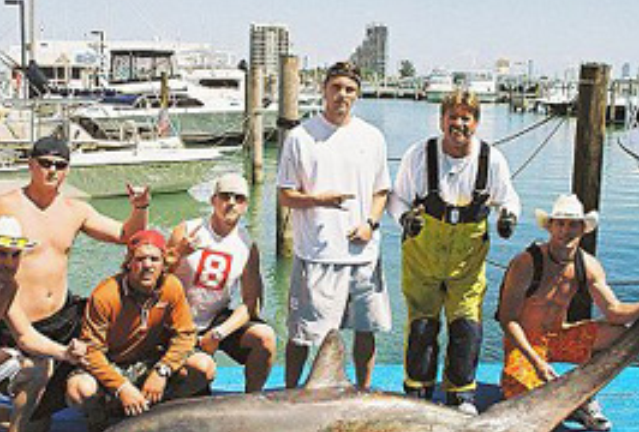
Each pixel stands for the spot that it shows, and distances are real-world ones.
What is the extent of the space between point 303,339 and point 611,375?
5.59ft

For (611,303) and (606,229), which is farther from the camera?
(606,229)

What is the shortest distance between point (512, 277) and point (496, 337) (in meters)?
5.46

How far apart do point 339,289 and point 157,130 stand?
20050mm

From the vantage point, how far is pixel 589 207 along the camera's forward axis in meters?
8.60

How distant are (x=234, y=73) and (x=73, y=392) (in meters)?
34.8

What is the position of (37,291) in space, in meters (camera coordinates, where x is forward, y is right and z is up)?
(4.73, -1.50, -0.40)

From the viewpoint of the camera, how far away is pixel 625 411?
5.09 meters

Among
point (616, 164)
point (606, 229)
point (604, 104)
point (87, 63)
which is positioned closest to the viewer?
point (604, 104)

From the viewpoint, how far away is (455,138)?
4.89 m

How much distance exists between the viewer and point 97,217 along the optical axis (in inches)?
200

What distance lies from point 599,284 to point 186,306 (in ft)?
7.51

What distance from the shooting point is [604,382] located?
14.9 feet

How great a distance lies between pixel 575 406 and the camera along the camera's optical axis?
4.54m

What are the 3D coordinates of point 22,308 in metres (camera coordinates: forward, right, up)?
(4.70, -1.56, -0.49)

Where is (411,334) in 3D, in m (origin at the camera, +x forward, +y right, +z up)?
(5.09, 0.54, -0.69)

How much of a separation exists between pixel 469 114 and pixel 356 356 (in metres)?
1.57

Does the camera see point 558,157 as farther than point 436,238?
Yes

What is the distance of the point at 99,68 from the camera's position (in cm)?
3957

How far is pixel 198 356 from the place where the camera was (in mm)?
4655

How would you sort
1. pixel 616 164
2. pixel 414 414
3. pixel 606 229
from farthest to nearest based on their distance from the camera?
1. pixel 616 164
2. pixel 606 229
3. pixel 414 414

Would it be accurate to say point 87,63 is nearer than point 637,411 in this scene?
No

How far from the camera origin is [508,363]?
5003mm
